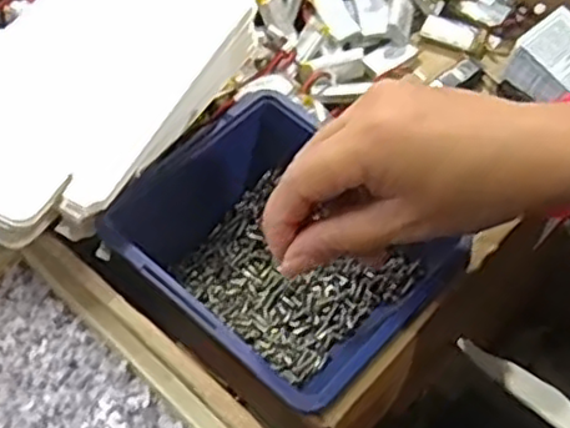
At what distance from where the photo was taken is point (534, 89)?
0.492m

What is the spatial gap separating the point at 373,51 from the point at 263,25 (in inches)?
3.18

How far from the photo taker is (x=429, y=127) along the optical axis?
0.957 ft

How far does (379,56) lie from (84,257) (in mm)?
253

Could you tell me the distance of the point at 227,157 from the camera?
418mm

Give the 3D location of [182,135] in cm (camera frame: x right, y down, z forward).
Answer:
(-5.4, -4.1, 41.8)

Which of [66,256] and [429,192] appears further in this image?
[66,256]

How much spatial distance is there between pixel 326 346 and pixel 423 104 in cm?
13.9

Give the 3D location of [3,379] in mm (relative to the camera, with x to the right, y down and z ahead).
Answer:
(-129, 76, 367)

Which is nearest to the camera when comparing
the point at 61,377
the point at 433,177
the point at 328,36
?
the point at 433,177

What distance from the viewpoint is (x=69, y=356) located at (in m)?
0.375

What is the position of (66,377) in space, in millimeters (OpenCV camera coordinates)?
(-101, 76, 368)

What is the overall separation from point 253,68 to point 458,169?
220mm

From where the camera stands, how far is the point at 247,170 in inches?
16.69

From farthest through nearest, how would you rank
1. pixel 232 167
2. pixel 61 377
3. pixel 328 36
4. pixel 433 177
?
pixel 328 36 → pixel 232 167 → pixel 61 377 → pixel 433 177

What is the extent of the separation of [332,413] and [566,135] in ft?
0.479

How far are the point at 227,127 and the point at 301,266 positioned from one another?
11.0 centimetres

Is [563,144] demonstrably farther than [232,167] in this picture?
No

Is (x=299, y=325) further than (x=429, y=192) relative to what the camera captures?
Yes

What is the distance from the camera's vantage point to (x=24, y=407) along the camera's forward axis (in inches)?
14.24

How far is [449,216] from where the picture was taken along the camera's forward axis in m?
0.306

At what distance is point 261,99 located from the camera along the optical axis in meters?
0.413

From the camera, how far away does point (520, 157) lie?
0.966 feet
